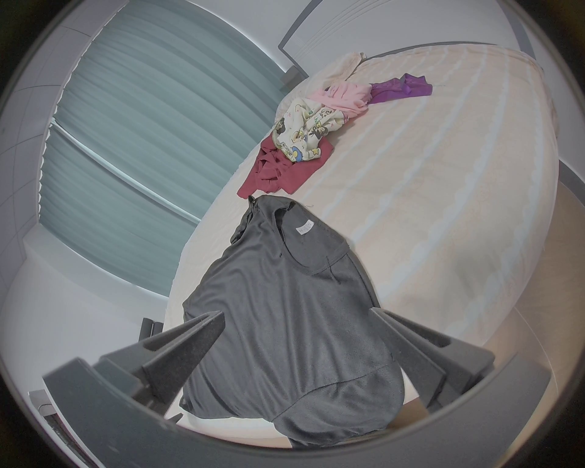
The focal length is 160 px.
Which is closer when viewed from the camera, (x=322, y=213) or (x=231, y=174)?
(x=322, y=213)

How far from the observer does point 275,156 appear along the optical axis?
1.389 feet

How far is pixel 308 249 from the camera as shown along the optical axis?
244 mm

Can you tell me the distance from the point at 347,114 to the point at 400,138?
6.58 inches

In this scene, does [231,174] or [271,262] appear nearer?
[271,262]

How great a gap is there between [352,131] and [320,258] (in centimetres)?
31.4

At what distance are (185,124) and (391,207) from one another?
175.7cm

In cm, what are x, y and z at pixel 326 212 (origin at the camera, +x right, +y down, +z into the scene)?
(5.7, -3.6, 25.7)

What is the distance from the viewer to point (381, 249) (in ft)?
0.540

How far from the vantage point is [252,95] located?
1.188m

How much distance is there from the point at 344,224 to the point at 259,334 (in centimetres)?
21.5

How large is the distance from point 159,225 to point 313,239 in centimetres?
201.9

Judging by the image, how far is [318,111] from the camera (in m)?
0.327

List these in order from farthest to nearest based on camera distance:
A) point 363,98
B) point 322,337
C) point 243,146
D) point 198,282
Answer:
1. point 243,146
2. point 198,282
3. point 363,98
4. point 322,337

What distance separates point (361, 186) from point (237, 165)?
1572mm

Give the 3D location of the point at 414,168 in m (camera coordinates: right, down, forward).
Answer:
(0.168, -0.090, 0.173)

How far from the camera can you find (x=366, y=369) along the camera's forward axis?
110 mm

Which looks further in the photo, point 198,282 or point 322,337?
point 198,282

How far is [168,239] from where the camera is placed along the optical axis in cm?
162.8

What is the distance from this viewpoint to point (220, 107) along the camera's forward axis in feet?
3.753

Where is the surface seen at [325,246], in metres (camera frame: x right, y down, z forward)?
(0.048, 0.017, 0.222)

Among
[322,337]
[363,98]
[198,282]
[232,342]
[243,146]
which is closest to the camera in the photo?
[322,337]

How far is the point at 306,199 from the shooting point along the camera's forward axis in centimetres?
31.2
